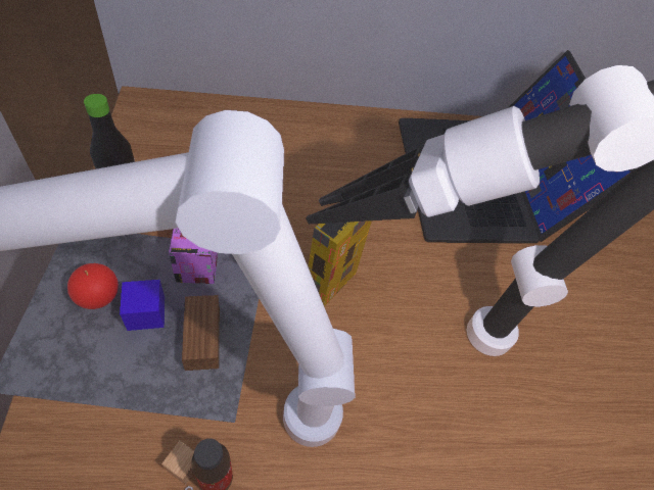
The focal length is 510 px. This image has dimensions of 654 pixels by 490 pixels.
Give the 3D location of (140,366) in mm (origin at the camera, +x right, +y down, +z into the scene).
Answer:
(-268, 176, 736)

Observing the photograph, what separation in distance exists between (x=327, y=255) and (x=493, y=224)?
1.296 feet

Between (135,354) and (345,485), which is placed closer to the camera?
(345,485)

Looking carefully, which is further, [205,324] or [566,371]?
[566,371]

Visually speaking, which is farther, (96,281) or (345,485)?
(96,281)

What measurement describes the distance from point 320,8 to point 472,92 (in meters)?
0.378

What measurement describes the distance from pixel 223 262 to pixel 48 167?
137.8 cm

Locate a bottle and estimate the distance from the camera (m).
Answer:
(212, 466), 0.552 m

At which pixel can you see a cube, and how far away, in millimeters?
(142,304), 735 millimeters

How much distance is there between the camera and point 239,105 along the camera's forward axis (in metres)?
1.086

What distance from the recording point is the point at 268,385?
74.3cm

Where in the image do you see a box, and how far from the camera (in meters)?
[336, 255], 0.712 meters

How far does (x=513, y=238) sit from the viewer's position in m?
0.942

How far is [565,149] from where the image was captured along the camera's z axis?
1.367ft

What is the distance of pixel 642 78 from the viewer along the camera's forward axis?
0.404 metres

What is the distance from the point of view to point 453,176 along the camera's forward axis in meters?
0.444

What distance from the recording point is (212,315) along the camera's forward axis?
75.1cm

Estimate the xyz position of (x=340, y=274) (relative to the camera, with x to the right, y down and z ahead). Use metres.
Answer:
(0.021, 0.045, 0.791)

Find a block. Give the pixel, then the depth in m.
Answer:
(201, 333), 0.734 m

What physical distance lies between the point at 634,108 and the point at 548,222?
1.937ft

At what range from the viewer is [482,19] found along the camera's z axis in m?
0.968
